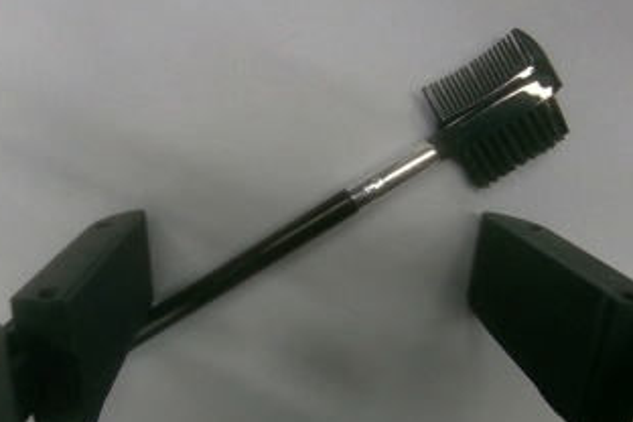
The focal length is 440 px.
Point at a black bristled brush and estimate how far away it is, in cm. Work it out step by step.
Location: (502, 124)
Edge pixels: (137, 345), (555, 73)
Apparent span = √((555 - 137)² + (345 - 73)²) = 499 px
Real span ≈ 12.3 cm
Distance = focal length · real span / apparent span = 440 · 12.3 / 499 = 10.8 cm
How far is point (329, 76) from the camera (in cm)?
10.4
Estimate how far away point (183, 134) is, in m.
0.11
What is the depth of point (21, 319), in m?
0.06
